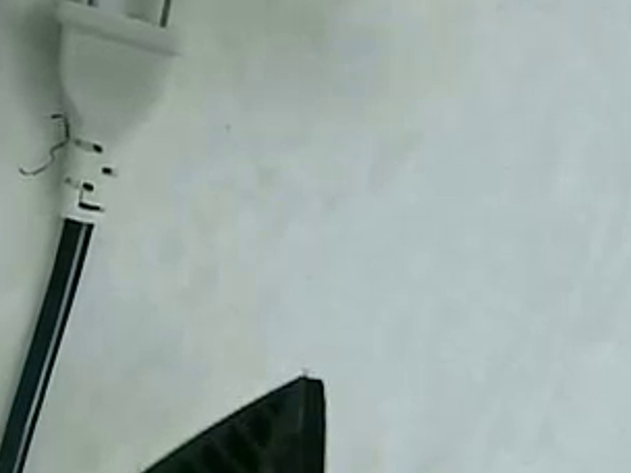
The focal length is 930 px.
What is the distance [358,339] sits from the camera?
0.20m

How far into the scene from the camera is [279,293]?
0.19 metres

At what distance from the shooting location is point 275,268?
0.631 ft

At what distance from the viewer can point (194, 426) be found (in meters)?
0.19

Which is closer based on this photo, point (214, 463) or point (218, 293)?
point (214, 463)

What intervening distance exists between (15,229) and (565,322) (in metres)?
0.12

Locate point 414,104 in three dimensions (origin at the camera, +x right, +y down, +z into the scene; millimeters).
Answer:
(20, -27, 193)

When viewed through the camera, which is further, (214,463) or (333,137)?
(333,137)

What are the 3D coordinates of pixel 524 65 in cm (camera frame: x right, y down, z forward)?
(4.3, -3.6, 19.5)

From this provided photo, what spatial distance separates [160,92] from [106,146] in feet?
0.05

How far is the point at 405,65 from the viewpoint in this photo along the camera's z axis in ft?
0.63

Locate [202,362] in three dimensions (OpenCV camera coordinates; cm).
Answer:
(-2.3, 2.6, 19.2)

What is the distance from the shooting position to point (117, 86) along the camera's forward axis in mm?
182

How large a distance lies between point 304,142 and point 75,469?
0.265ft

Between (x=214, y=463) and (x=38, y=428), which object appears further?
(x=38, y=428)

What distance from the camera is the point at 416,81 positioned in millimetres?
192

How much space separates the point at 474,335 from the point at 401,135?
0.149 feet

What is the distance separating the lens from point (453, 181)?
7.70 inches

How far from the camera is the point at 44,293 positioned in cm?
18.7

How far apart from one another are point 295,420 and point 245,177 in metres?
0.08

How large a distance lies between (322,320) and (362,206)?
25 mm
